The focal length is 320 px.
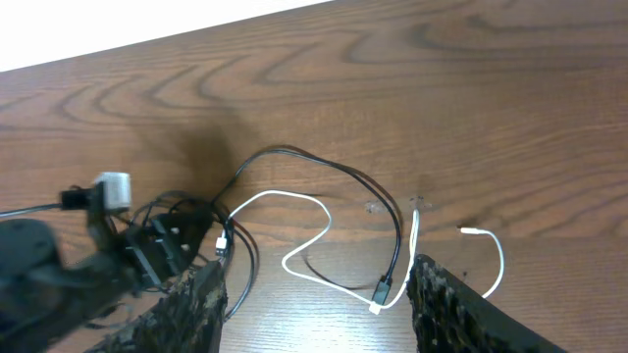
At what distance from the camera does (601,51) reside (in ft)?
1.210

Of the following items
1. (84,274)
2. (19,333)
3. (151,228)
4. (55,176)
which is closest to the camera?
(19,333)

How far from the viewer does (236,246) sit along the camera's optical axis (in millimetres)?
449

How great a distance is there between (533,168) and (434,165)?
0.110 m

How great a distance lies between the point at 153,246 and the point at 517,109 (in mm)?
440

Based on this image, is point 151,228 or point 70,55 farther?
point 70,55

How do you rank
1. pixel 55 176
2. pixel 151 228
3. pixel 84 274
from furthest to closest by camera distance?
pixel 55 176 > pixel 151 228 > pixel 84 274

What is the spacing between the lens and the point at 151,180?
0.501 m

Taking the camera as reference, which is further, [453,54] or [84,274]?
[453,54]

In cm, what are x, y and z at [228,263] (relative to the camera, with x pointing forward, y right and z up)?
(44.8, -11.7, -12.4)

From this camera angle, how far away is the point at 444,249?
38.1 cm

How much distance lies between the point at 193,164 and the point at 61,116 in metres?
0.301

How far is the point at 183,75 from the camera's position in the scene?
0.516 m

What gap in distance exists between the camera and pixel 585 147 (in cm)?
35.9

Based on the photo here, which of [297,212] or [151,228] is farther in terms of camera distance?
[297,212]

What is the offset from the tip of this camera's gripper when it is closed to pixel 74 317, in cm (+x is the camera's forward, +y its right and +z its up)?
(17.5, -20.3, -8.7)

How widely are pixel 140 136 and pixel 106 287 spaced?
294 mm

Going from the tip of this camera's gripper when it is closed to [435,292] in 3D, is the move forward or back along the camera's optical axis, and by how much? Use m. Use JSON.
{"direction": "back", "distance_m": 0.021}

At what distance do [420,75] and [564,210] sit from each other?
23.1cm

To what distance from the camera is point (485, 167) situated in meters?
0.382

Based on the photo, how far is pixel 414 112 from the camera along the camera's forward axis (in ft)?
1.357

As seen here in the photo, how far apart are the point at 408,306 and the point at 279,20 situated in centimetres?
44.2

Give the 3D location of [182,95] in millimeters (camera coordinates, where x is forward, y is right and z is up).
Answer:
(511, -208, 128)

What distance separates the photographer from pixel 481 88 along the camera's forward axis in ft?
1.302

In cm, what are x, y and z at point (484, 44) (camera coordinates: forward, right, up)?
(40.3, 22.1, 16.7)

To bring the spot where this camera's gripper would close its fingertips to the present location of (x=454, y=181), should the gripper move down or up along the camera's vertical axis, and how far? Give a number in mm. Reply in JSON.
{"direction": "up", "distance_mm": 26}

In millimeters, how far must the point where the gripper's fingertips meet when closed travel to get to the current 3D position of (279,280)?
351
